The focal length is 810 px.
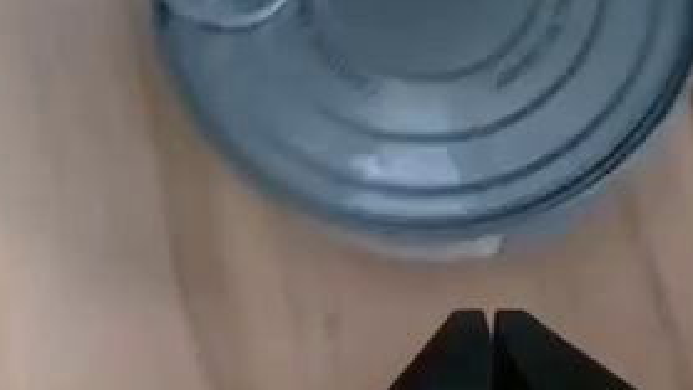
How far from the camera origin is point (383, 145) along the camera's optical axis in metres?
0.12

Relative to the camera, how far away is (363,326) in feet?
0.47

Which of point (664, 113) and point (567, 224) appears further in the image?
point (567, 224)

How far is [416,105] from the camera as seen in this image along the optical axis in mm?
123

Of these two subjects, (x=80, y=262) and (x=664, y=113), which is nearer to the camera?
(x=664, y=113)

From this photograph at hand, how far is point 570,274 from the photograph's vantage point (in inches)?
5.50

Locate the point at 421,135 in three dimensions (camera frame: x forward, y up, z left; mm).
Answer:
(123, 9, -12)

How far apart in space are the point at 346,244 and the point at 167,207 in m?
0.03

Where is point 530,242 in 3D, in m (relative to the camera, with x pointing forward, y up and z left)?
(0.142, -0.008, -0.033)

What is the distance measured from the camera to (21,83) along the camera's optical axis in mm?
163

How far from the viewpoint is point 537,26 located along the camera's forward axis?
0.12 metres

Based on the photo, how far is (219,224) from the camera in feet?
0.50

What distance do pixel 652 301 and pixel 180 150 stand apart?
91 millimetres

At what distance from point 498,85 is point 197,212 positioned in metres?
0.06

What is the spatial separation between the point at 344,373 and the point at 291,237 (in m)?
0.03

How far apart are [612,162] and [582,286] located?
0.098 feet

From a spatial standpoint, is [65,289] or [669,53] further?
[65,289]

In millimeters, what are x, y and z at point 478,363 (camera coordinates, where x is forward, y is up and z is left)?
(85, -18, -14)

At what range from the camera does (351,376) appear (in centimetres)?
14.2

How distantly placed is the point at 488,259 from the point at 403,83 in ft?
0.12

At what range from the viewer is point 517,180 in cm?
12.0
